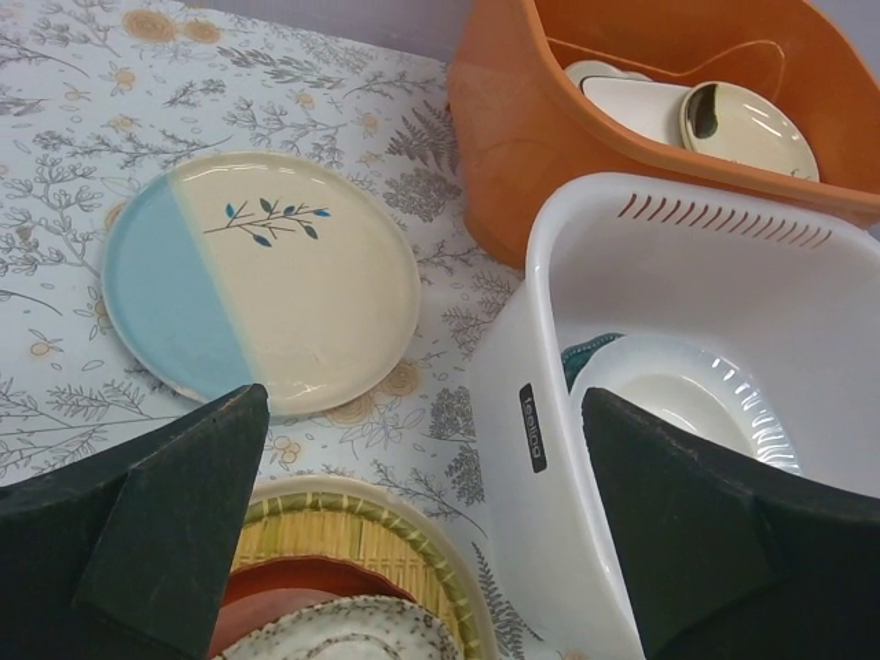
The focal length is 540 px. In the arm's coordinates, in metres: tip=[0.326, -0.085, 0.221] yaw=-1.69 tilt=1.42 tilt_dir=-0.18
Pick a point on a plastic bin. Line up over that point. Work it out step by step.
Plastic bin: at (530, 131)
Spot straight below the gripper: (312, 520)
Error right in the picture ≈ 0.096 m
Error up in the picture ≈ 0.232 m
Picture right, in the arm's axes = (cos(yaw), sin(yaw)) = (cos(-1.69), sin(-1.69)) = (-0.119, -0.993)
Picture up, in the arm's axes = (-sin(yaw), cos(yaw)) = (0.993, -0.119)
Move = error right × picture right + error up × picture up = 0.096 × (-0.119, -0.993) + 0.232 × (0.993, -0.119) = (0.219, -0.123) m
Target = tip + move = (0.326, -0.085) + (0.219, -0.123) = (0.545, -0.208) m
Distance to move = √(0.219² + (-0.123)²) = 0.251 m
Lined up before moving (within 0.02 m)? 0.251 ≥ 0.02, so no
